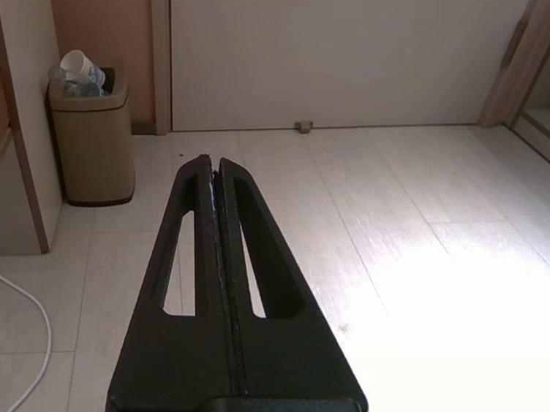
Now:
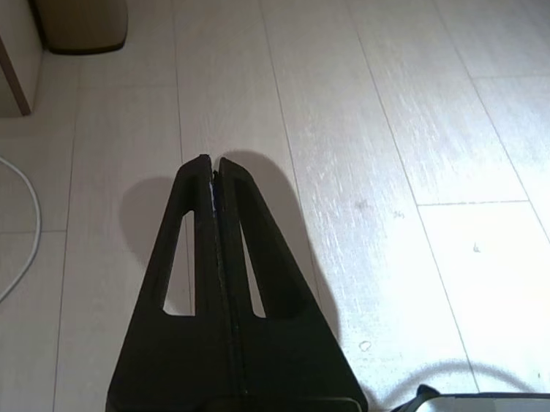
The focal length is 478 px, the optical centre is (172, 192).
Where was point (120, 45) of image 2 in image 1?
[128, 199]
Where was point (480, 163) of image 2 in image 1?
[447, 291]
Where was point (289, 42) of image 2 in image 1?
[271, 197]
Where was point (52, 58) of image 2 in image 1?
[70, 209]
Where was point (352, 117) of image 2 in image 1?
[329, 255]
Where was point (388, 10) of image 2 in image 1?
[352, 173]
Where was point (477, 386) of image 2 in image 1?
out of view
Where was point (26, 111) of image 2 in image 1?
[45, 250]
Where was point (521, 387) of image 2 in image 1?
out of view
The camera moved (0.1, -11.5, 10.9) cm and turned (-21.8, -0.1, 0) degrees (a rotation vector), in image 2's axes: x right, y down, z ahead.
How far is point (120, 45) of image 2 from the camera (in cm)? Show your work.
Match in image 1: (128, 199)
Lens distortion: small
Corrected for the turn = (128, 199) rotated by (21.8, 0.1, 0) degrees = (126, 9)
Disparity in y = 9 − 45 = -36 px
Pixels from centre = 9 − 192 = -183 px
Depth = (focal length × move down − pixels from centre × move ahead) ÷ disparity = (478 × (-11.5) − (-183) × 10.9) ÷ (-36) = (-5497 − (-1994.7)) ÷ (-36) = -3502.3 ÷ (-36) = 97.3 cm
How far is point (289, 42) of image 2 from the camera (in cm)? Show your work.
Match in image 1: (271, 197)
Lens distortion: small
Corrected for the turn = (271, 197) rotated by (21.8, 0.1, 0) degrees = (279, 7)
Disparity in y = 7 − 42 = -35 px
Pixels from centre = 7 − 192 = -185 px
Depth = (focal length × move down − pixels from centre × move ahead) ÷ disparity = (478 × (-11.5) − (-185) × 10.9) ÷ (-35) = (-5497 − (-2016.5)) ÷ (-35) = -3480.5 ÷ (-35) = 99.4 cm
